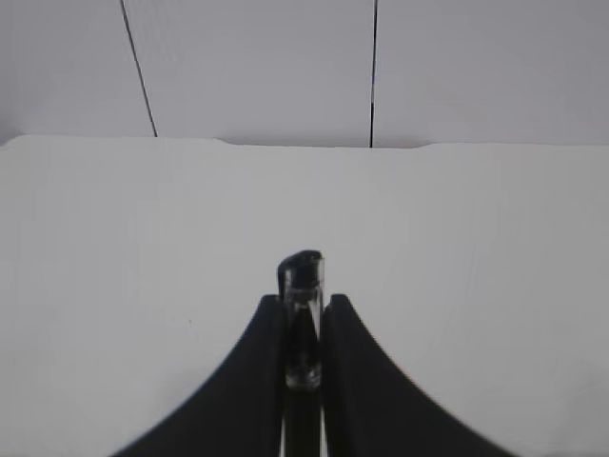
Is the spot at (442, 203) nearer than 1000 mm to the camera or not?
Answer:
Yes.
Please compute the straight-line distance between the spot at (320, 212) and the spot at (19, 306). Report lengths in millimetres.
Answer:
That's roughly 380 mm.
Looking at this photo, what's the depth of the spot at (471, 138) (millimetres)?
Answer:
Estimated at 768 mm.
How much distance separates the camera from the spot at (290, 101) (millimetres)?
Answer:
Close to 775 mm.
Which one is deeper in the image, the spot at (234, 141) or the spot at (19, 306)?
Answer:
The spot at (234, 141) is more distant.
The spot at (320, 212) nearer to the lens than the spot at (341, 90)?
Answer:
Yes.
